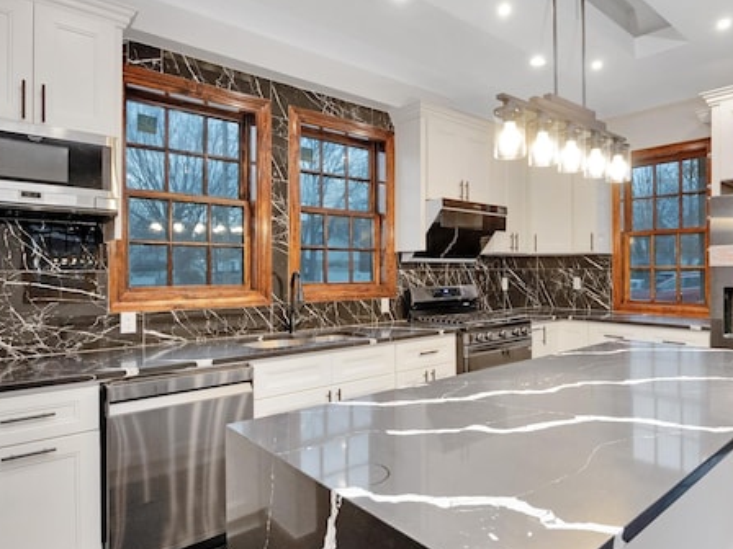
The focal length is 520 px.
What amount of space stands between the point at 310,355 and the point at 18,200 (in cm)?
144

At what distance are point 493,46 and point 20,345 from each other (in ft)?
9.90

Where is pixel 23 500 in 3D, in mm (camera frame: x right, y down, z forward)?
(-1252, 835, 2099)

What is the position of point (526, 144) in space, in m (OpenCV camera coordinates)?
(0.61, -0.49, 1.92)

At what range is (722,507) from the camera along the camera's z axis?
1869 millimetres

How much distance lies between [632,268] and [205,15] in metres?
3.74

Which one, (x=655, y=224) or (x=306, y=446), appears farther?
(x=655, y=224)

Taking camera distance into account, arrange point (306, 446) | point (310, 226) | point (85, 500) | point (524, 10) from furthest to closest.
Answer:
1. point (310, 226)
2. point (524, 10)
3. point (85, 500)
4. point (306, 446)

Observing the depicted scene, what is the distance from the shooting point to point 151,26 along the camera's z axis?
9.28 ft

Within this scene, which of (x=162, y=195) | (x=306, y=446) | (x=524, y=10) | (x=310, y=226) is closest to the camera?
(x=306, y=446)

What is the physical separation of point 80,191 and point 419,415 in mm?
1820

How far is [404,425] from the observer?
1362 millimetres

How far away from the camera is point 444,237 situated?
4000 mm

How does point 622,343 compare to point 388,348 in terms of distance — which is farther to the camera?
point 388,348

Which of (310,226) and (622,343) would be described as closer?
(622,343)

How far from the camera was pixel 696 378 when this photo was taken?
1766mm

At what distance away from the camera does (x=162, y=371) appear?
2358 mm

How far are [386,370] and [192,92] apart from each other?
198cm

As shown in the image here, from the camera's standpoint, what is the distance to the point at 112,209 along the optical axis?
2473 mm

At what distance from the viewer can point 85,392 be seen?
2.20 metres

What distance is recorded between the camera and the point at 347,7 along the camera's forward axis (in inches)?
111

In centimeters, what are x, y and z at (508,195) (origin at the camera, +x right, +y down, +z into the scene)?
(123, -69, 440)

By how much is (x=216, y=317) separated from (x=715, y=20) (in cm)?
323
